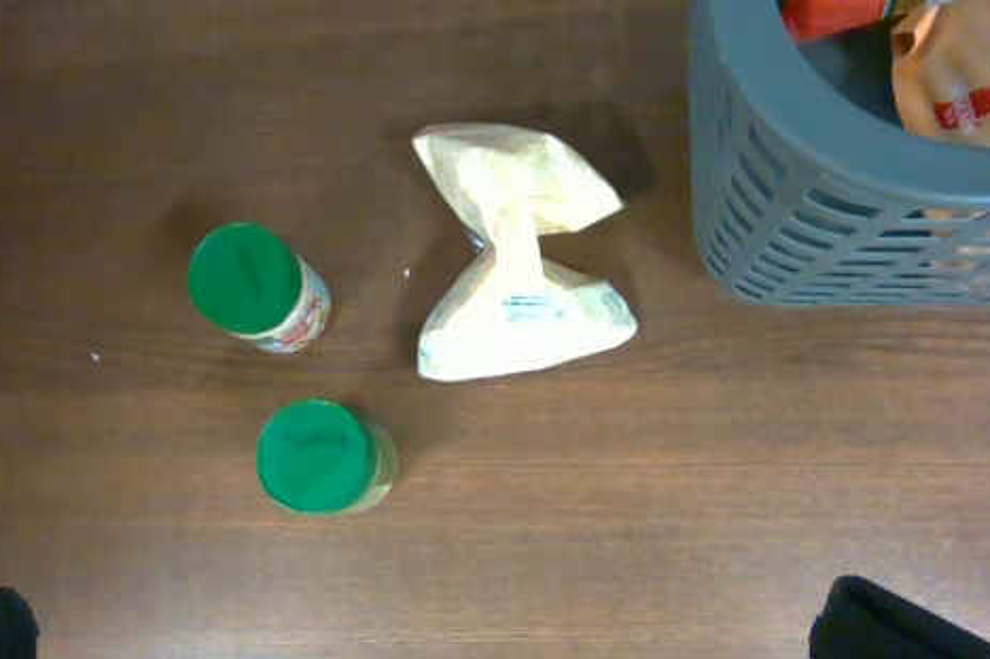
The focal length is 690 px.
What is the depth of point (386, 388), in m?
0.48
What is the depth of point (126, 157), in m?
0.54
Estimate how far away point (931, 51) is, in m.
0.40
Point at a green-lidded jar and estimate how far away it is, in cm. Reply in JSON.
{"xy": [325, 448], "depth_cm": 39.0}
